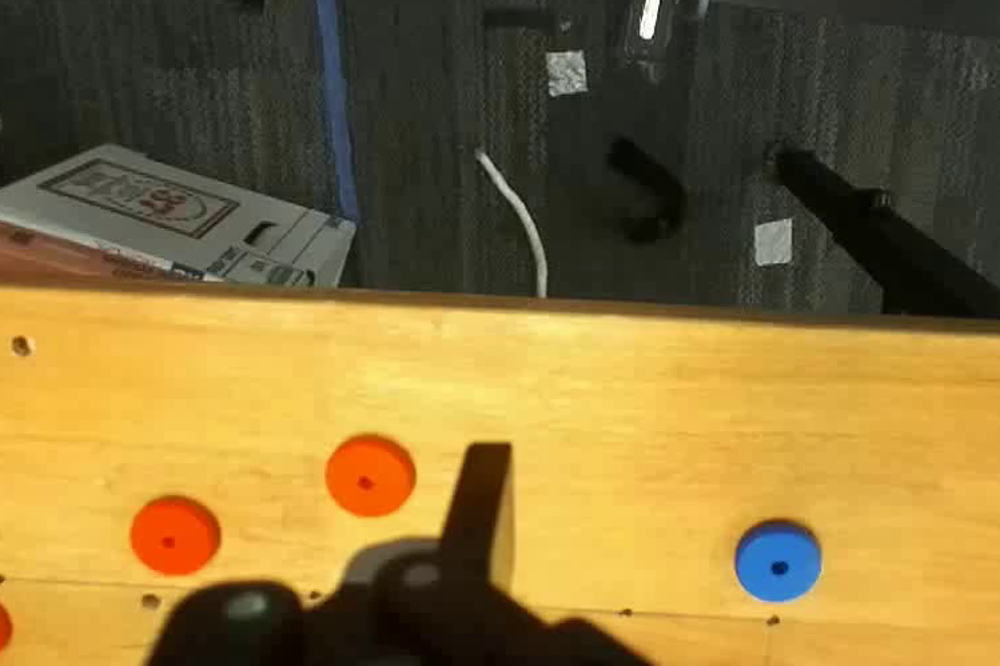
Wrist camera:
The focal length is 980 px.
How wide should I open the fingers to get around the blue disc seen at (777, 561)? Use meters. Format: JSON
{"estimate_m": 0.038}
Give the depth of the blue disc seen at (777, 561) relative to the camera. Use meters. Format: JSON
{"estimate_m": 0.430}
